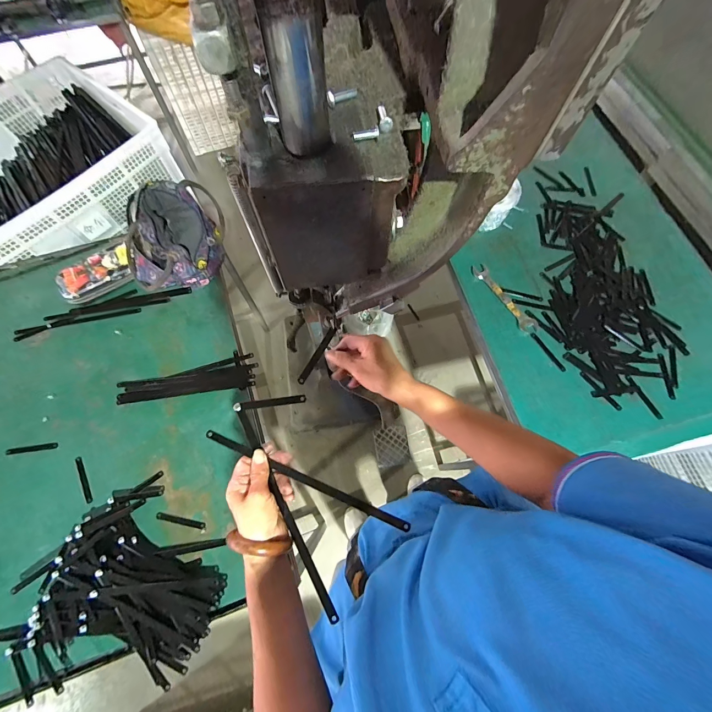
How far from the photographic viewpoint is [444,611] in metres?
0.266

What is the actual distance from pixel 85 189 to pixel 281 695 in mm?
1657

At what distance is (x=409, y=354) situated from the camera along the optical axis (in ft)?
5.365

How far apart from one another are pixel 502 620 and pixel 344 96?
0.387 m

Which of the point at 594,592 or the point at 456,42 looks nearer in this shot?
the point at 456,42

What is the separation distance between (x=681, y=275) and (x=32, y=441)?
1.555 meters

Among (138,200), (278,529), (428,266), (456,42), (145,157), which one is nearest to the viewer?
(456,42)

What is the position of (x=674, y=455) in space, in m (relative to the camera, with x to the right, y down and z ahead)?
(1.201, 0.377, 1.233)

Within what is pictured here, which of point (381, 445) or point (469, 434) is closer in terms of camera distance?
point (469, 434)

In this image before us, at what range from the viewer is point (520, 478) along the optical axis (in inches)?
15.84

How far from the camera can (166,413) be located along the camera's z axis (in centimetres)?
74.1

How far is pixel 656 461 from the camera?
1.271 meters

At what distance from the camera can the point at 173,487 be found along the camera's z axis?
69.2 cm

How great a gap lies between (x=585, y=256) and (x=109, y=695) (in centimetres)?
220.0

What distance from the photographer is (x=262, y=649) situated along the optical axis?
0.355m

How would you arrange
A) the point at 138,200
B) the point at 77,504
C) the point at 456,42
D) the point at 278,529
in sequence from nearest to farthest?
the point at 456,42, the point at 278,529, the point at 77,504, the point at 138,200

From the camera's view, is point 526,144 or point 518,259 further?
point 518,259

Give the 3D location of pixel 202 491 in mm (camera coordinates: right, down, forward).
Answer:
(-325, 288, 693)

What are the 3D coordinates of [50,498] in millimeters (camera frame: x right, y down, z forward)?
(-634, 297, 678)

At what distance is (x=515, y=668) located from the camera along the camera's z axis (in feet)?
0.666

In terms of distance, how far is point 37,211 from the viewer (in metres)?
1.203

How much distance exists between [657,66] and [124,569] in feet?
6.493

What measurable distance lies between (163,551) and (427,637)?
0.605 meters
